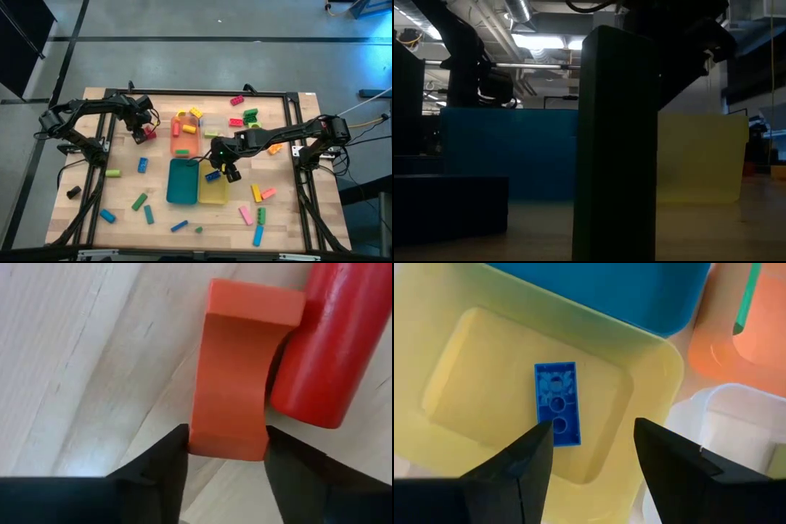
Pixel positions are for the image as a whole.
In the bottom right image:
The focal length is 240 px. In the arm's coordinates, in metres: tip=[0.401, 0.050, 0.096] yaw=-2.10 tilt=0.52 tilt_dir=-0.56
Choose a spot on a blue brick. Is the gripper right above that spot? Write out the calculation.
Blue brick: at (558, 403)
Where the gripper would land: (582, 433)
Error right in the picture ~ -0.018 m
Error up in the picture ~ 0.023 m
Picture right, in the arm's axes = (cos(yaw), sin(yaw)) = (cos(-2.10), sin(-2.10)) = (-0.505, -0.863)
Picture up, in the arm's axes = (-sin(yaw), cos(yaw)) = (0.863, -0.505)
Move = error right * picture right + error up * picture up = -0.018 * (-0.505, -0.863) + 0.023 * (0.863, -0.505) = (0.029, 0.004) m
Target = tip + move = (0.401, 0.050) + (0.029, 0.004) = (0.430, 0.054) m
Length of the move = sqrt(0.029**2 + 0.004**2) = 0.029 m
Lined up (within 0.02 m)? 0.029 >= 0.02, so no
